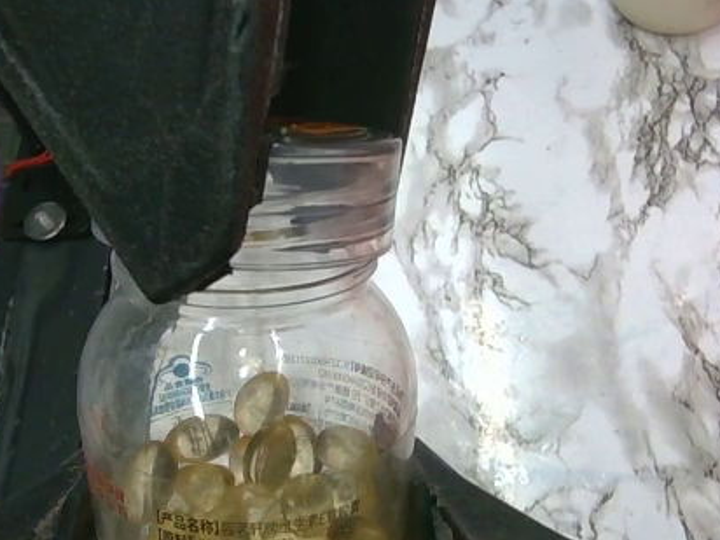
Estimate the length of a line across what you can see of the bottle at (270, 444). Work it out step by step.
Actual size ≈ 4.7 cm
Opposite edges: (86, 456), (413, 436)
Size in the image = √((413 - 86)² + (456 - 436)²) = 328 px
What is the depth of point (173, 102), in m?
0.061
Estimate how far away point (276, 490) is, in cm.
8.6
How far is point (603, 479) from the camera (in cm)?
33.2
